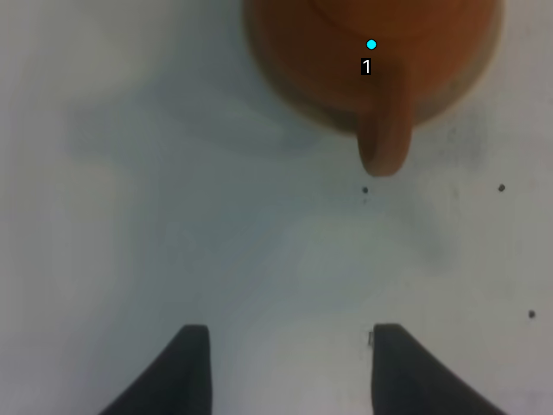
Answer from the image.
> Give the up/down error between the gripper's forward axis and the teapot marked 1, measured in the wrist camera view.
It's 58 millimeters up.
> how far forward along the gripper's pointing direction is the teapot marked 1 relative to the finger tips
Approx. 84 millimeters.
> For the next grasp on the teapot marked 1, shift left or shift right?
Right, I think.
